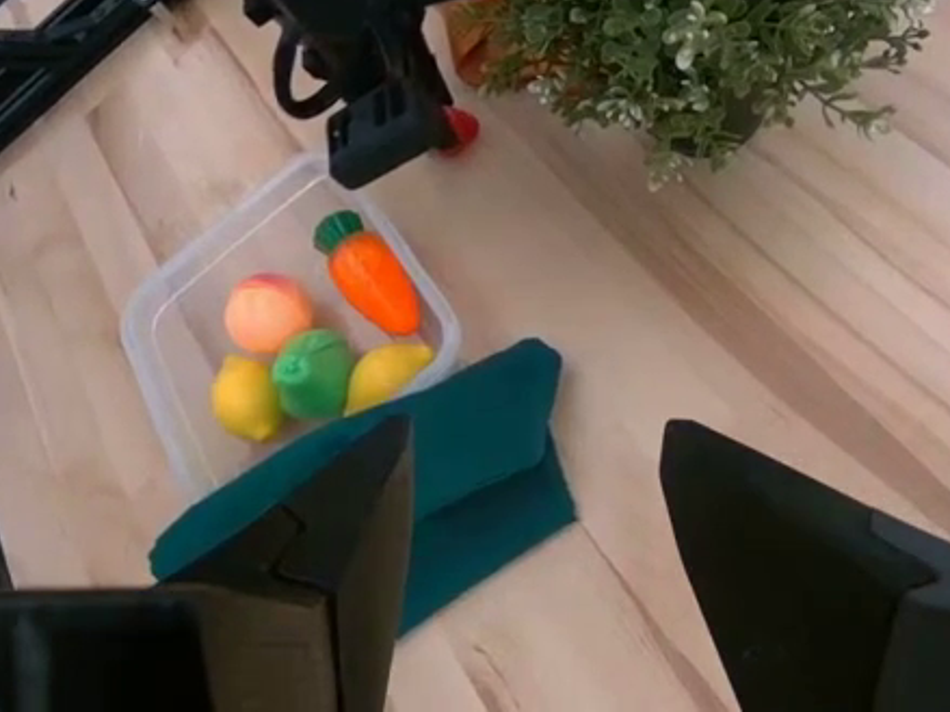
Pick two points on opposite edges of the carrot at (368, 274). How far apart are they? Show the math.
Real size ≈ 8.6 cm
Edge pixels: (328, 214), (407, 333)
Size in the image = √((407 - 328)² + (333 - 214)²) = 143 px
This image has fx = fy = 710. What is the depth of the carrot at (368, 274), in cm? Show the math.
Depth = focal length · real size / size in the image = 710 · 8.6 / 143 = 42.7 cm
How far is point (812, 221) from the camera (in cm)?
36.6
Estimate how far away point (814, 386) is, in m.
0.340
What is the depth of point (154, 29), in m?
0.617
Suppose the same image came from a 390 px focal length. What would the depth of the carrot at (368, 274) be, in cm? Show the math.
Depth = focal length · real size / size in the image = 390 · 8.6 / 143 = 23.5 cm
